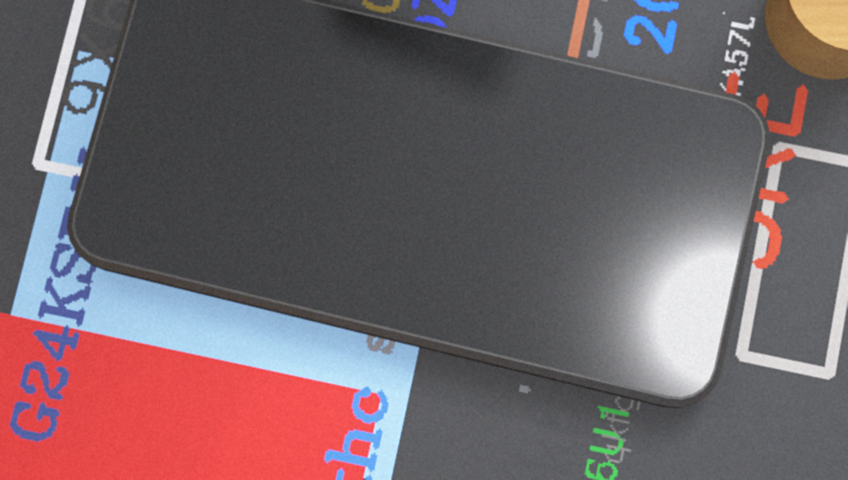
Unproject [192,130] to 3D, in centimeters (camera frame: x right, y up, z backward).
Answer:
(-5.0, 2.4, -32.7)

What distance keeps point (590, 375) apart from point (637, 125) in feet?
0.180

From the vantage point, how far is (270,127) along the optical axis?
327mm

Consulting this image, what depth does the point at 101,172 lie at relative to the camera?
326 mm

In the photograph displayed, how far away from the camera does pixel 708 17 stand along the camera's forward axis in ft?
1.109

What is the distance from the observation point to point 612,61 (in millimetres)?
337

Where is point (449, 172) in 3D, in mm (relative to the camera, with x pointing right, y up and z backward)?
(5, 14, -325)

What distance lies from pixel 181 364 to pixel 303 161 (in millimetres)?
51

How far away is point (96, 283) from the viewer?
0.331m

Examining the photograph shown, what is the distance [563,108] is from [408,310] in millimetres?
55

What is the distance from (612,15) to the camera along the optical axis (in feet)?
1.111

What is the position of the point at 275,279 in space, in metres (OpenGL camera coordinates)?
(-0.031, -0.008, -0.322)

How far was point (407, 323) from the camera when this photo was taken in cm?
32.0

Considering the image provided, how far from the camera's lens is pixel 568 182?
1.063 ft

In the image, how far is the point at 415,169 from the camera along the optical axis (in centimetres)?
32.5

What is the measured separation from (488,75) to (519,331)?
56mm

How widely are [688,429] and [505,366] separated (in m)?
0.042

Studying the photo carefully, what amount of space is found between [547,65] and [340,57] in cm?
4.5
